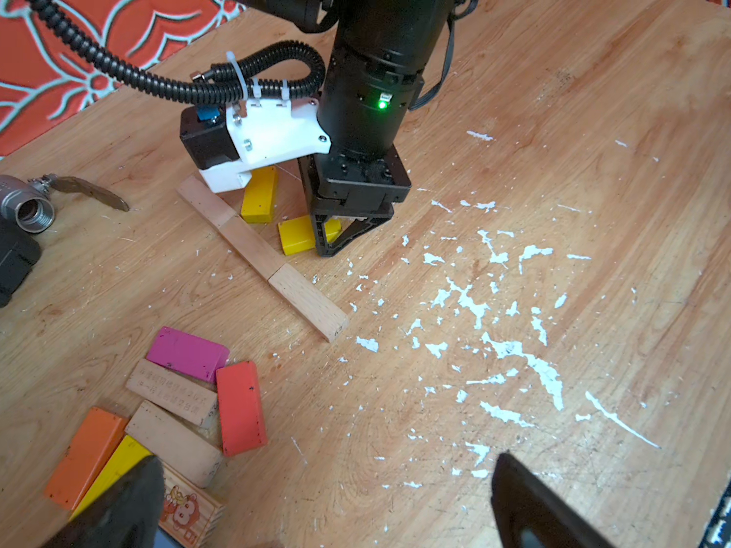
side shift to align with the orange block at (84, 457): left: 181 millimeters
sideways and up-down fingertip shift to the printed block at (189, 513): left: 93 millimeters / down: 142 millimeters
required lateral move for the metal valve at (13, 202): left
